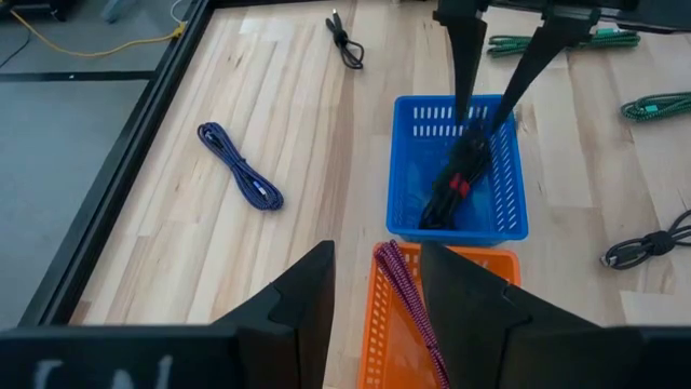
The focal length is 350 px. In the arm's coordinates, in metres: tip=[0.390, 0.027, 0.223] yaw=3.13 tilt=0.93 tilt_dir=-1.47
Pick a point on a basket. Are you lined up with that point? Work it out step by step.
Basket: pixel (455, 177)
Spot straight below the gripper: (402, 362)
Error right in the image ≈ 0.065 m
Error up in the image ≈ 0.159 m
Image right, in the arm's axes = (cos(yaw), sin(yaw)) = (cos(3.13), sin(3.13)) = (-1.000, 0.012)
Image up, in the arm's axes = (-sin(yaw), cos(yaw)) = (-0.012, -1.000)
Move = error right * image right + error up * image up = 0.065 * (-1.000, 0.012) + 0.159 * (-0.012, -1.000) = (-0.067, -0.158) m
Goal = tip + move = (0.390, 0.027) + (-0.067, -0.158) = (0.323, -0.131) m
Distance to move = sqrt((-0.067)^2 + (-0.158)^2) = 0.172 m
Lined up (within 0.02 m)? 0.172 >= 0.02, so no
